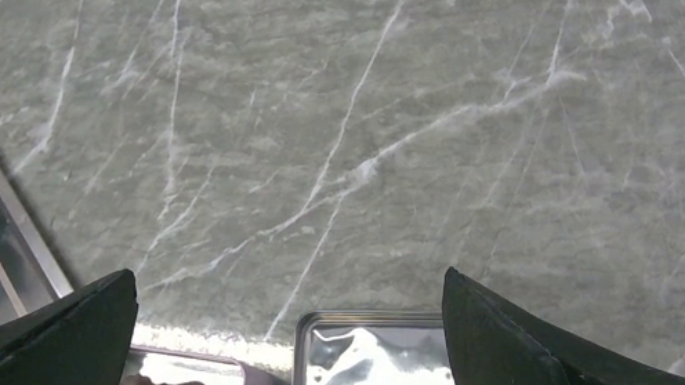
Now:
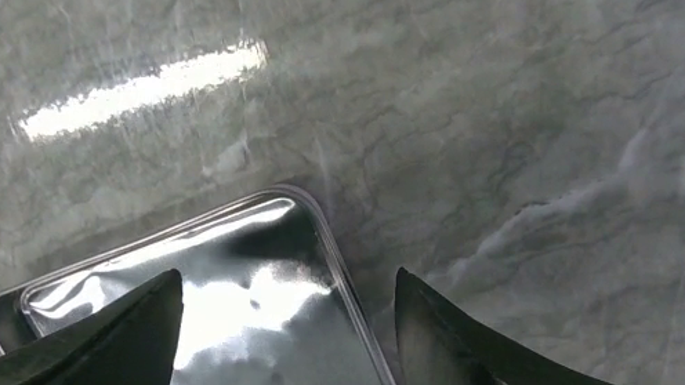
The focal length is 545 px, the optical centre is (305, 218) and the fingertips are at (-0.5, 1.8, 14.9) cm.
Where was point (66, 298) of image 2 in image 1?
[341, 339]
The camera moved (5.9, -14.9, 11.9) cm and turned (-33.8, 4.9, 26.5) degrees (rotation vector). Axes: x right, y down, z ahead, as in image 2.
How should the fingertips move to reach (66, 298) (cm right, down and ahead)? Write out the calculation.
Match in image 1: (341, 339)
Lens distortion: small
Without the rotation = (341, 339) rotated by (33.8, -4.9, -26.5) degrees = (270, -2)
Shift in y = -2 − 298 = -300 px
Pixels from centre = -2 − 218 = -220 px
Depth = (focal length × move down − pixels from centre × move ahead) ÷ shift = (545 × (-14.9) − (-220) × 11.9) ÷ (-300) = (-8120.5 − (-2618)) ÷ (-300) = -5502.5 ÷ (-300) = 18.3 cm
Right of the camera = (x − centre x) × depth ÷ focal length = (66 − 305) × 18.3 ÷ 545 = -8.0 cm
Down from the camera = (y − centre y) × depth ÷ focal length = (298 − 218) × 18.3 ÷ 545 = 2.7 cm
From the fingertips = (right, down, depth) − fingertips = (-8.0, 2.7, 18.3) − (-0.5, 1.8, 14.9) = (-7.5, 0.9, 3.4) cm
Would the fingertips close on that exact spot? no
